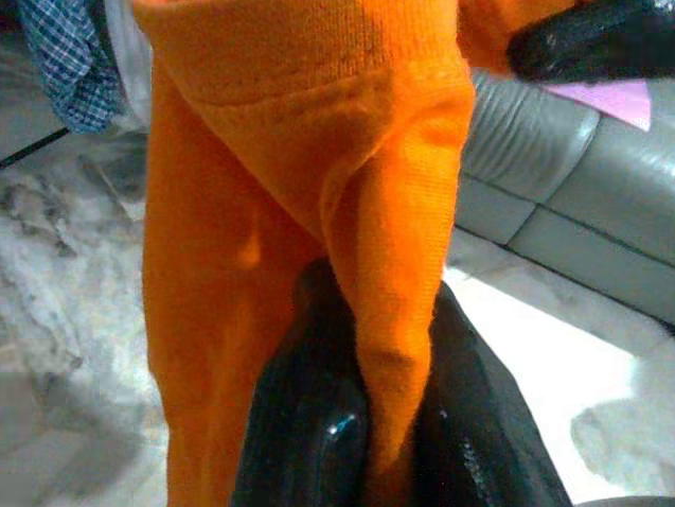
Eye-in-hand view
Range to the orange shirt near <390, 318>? 54 millimeters.
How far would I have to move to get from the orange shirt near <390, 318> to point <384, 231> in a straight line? 11 millimeters.
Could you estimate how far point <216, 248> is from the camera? 105 millimeters.
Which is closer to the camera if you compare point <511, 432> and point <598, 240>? Point <511, 432>.
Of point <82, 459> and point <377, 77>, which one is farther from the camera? Point <82, 459>.
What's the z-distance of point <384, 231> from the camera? 55 millimeters.
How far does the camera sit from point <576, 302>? 1068 millimeters.
